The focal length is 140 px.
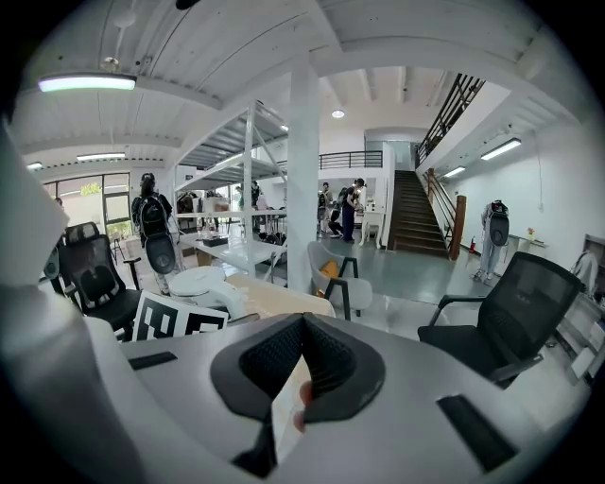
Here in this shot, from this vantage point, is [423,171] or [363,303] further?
[423,171]

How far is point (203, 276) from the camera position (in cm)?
28.4

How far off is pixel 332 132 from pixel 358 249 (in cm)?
570.6

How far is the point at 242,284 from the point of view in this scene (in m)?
0.733

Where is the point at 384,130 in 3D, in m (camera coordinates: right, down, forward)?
(3.511, -4.863, 4.721)

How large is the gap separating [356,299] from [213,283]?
3.099ft

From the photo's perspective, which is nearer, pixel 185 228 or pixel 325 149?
pixel 185 228

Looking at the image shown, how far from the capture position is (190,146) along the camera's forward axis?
2399mm

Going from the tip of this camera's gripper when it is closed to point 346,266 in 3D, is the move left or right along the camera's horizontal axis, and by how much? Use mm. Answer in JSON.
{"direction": "right", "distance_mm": 411}

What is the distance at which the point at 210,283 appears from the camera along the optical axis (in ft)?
0.863

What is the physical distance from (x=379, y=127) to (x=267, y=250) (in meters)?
6.958

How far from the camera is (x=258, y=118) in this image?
93.8 cm

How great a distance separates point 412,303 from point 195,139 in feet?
14.552

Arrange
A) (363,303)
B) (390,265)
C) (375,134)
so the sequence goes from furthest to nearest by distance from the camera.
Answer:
(375,134), (390,265), (363,303)

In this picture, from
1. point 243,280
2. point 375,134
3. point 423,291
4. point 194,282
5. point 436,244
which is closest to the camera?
point 194,282

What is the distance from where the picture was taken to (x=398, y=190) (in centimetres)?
242.3

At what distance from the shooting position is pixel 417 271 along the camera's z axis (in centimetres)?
167.3

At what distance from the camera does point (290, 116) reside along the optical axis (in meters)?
1.088

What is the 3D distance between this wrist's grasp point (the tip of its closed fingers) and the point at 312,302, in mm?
535

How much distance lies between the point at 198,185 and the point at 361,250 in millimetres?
2878

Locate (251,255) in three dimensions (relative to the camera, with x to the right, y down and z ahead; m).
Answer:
(-0.392, 0.093, 1.069)

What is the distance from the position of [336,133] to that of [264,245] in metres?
6.420

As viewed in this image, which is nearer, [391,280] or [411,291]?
[411,291]

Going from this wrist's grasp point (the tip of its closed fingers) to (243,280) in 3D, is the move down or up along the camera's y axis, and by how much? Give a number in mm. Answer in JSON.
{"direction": "down", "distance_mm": 156}

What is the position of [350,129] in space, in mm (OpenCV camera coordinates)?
(2070, -5002, 5086)

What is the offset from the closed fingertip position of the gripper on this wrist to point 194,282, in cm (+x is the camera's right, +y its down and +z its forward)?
(-22.5, 2.9, 15.2)

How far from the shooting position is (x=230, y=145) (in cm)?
138.5
